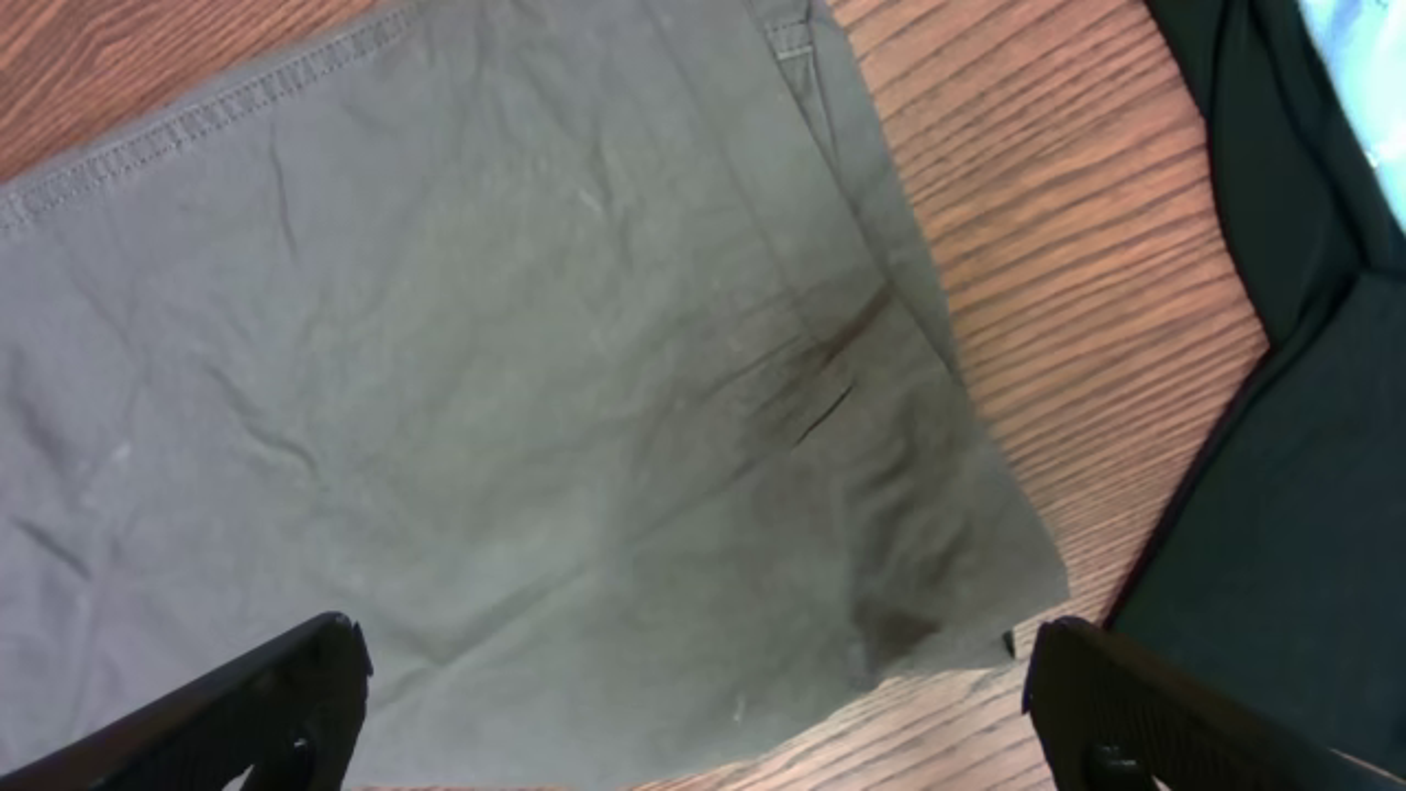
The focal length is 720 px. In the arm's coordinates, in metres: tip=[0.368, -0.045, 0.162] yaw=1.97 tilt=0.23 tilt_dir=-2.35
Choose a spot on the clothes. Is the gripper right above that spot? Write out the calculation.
Clothes: pixel (486, 376)
Going straight down, the gripper lands at: (740, 393)
Gap right in the image ≈ -0.098 m
Gap up in the image ≈ 0.002 m
Image right, in the arm's axes = (cos(yaw), sin(yaw)) = (cos(1.97), sin(1.97)) = (-0.389, 0.921)
Image up, in the arm's axes = (-sin(yaw), cos(yaw)) = (-0.921, -0.389)
Move = gap right × image right + gap up × image up = -0.098 × (-0.389, 0.921) + 0.002 × (-0.921, -0.389) = (0.036, -0.091) m
New position = tip + move = (0.368, -0.045) + (0.036, -0.091) = (0.404, -0.136) m
Length of the move = √(0.036² + (-0.091)²) = 0.098 m
Lined up (within 0.02 m)? 0.098 ≥ 0.02, so no
